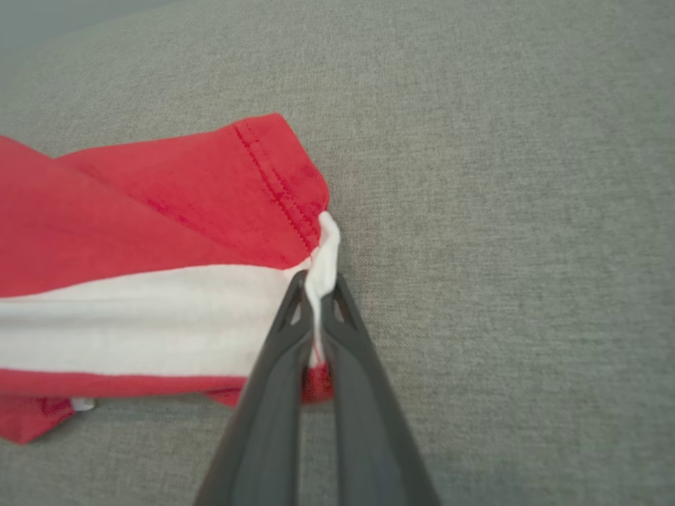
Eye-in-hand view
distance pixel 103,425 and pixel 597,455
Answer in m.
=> About 0.148 meters apart.
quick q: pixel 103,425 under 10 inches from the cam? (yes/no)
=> Yes.
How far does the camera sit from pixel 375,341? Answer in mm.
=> The camera is 112 millimeters from pixel 375,341.
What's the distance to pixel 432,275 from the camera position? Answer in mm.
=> Estimated at 119 millimeters.
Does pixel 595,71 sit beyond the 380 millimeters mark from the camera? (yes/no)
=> No.
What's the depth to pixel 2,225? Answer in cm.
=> It's about 12.7 centimeters away.
